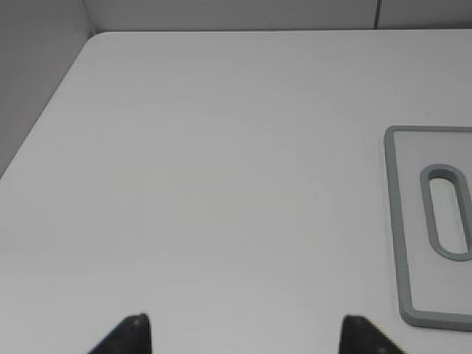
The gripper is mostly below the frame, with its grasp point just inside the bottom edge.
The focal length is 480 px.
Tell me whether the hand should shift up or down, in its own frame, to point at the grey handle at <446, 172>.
Down.
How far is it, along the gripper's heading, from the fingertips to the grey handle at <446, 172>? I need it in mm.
346 millimetres.
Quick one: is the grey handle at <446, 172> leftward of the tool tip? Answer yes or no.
No.
